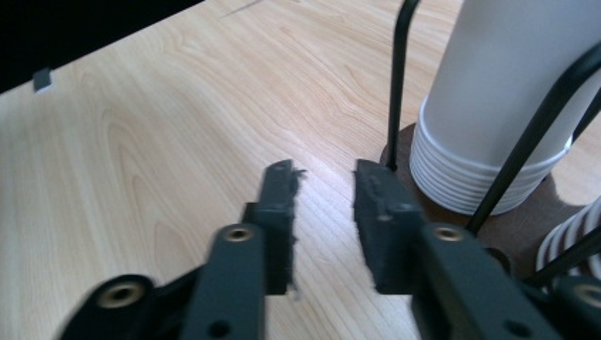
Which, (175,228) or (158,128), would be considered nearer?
(175,228)

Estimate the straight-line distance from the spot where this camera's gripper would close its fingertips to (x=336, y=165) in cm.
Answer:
13.1

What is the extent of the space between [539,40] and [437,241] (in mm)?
90

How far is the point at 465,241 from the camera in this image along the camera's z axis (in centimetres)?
6.7

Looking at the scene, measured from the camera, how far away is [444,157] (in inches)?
6.56

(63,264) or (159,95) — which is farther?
(159,95)

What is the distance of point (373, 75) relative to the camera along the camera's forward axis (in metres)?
0.298

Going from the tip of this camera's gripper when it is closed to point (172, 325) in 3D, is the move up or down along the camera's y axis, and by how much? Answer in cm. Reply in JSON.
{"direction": "down", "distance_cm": 2.4}

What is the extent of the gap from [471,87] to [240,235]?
12.0cm

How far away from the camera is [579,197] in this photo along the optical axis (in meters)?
0.195

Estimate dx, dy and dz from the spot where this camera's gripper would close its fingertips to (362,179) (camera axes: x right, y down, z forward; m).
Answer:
(0.011, -0.004, -0.016)

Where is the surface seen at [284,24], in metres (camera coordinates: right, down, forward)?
(-0.019, -0.180, 0.381)

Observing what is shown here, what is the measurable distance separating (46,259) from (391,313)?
0.250 metres

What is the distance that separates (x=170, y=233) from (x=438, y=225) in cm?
20.2

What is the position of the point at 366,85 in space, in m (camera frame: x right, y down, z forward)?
(0.063, -0.079, 0.291)

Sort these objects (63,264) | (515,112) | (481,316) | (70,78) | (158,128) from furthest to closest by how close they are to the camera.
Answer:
(70,78) > (158,128) > (63,264) > (515,112) > (481,316)

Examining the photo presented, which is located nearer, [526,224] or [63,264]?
[526,224]

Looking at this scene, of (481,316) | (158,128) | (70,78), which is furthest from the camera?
(70,78)

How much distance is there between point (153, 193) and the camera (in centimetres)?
25.2

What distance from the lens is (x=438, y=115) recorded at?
0.159 meters

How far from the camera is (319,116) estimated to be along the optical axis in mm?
275

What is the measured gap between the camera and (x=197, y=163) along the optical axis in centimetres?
26.4

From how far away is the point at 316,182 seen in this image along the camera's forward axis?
0.234 meters

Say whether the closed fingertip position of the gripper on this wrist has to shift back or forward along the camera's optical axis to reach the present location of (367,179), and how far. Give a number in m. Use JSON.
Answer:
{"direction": "back", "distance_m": 0.019}

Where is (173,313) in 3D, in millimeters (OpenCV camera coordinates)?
(-26, 30, 64)

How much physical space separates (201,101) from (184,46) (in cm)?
12.1

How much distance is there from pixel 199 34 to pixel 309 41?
153 mm
